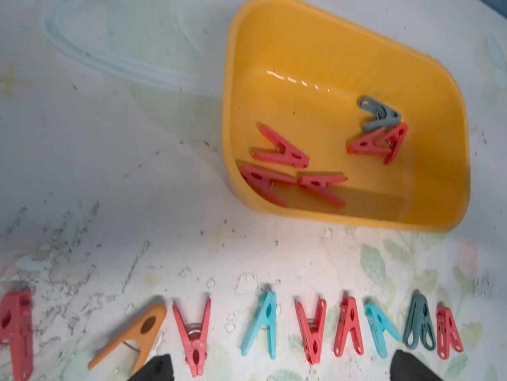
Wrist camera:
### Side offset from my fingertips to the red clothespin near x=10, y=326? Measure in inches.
About 7.0 inches to the left, I think.

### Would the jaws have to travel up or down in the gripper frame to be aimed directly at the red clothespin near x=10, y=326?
Move the gripper down.

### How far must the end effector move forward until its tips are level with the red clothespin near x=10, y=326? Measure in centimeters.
Something like 4.5 centimeters.

